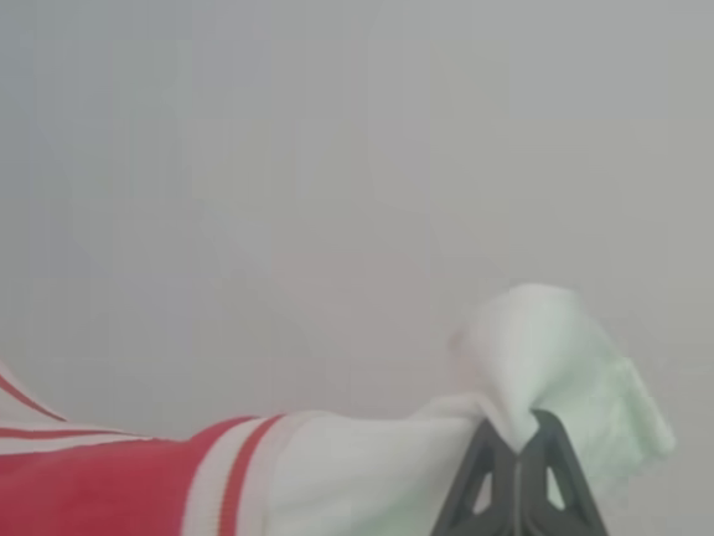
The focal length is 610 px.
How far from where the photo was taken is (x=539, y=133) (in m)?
0.39

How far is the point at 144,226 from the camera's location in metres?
0.47

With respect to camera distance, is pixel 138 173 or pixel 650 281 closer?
pixel 650 281

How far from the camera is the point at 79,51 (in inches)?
18.02

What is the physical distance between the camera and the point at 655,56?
35.9 centimetres

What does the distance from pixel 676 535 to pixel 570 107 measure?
1.022 ft

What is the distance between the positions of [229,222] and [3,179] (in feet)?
0.52

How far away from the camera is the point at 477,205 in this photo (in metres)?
0.40

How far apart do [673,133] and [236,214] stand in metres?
0.29

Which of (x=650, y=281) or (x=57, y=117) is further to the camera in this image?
(x=57, y=117)

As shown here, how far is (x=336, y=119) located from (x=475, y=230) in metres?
0.11

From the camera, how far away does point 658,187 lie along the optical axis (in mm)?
369

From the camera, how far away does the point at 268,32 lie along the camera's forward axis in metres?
0.43

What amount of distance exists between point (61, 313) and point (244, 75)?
0.702 feet

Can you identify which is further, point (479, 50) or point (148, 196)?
point (148, 196)

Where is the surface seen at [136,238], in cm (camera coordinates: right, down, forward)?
(-14.5, -1.8, 46.8)

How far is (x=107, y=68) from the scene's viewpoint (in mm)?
456

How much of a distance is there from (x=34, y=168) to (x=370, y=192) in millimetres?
229

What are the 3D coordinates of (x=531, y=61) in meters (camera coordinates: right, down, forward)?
(0.108, -0.129, 0.382)

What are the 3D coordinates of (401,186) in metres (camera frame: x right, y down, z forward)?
(0.030, -0.053, 0.415)

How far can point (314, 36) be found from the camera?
1.377 ft
